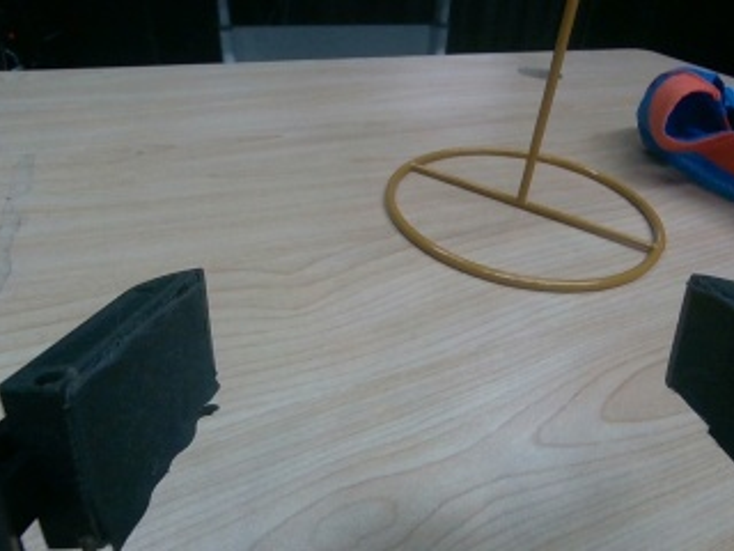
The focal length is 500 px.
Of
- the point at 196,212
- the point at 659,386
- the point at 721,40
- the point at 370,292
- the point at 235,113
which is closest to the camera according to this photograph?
the point at 659,386

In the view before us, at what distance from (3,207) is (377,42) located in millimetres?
1734

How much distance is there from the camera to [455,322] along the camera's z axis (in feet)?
0.689

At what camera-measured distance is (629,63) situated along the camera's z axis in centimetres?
60.5

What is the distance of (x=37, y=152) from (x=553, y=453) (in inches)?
13.55

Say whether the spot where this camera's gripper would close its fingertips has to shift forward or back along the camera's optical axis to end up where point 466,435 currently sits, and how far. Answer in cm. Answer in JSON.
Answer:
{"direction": "forward", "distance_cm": 5.3}

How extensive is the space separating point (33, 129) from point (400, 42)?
168.2 cm

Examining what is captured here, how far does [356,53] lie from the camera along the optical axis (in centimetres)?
180.0

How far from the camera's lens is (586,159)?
1.173ft

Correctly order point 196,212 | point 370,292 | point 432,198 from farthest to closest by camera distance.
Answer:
point 432,198
point 196,212
point 370,292

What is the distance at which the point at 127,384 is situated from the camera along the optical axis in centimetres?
6.8

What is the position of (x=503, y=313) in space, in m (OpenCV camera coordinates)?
(0.060, 0.017, 0.216)

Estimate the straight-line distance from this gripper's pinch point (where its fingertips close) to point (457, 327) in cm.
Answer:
9.8

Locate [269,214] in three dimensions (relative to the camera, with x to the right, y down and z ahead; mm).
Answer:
(-53, -33, 275)

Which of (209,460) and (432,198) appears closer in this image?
(209,460)

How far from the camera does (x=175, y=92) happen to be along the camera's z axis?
0.428m

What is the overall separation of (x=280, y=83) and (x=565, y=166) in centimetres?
26.9

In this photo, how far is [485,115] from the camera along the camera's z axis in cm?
41.9

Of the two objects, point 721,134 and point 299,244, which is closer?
point 299,244

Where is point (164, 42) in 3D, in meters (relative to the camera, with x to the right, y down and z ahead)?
(-0.593, -0.683, 1.489)

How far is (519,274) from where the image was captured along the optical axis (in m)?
0.239

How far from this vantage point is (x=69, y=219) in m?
0.263

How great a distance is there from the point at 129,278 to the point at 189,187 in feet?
0.289

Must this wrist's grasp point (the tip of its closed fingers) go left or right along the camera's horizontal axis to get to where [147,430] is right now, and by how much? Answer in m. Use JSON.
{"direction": "left", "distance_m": 0.047}

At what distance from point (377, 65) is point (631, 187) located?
1.032ft

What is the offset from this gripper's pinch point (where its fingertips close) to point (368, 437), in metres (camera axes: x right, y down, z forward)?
(-0.015, 0.046, 0.051)

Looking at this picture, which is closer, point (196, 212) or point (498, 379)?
point (498, 379)
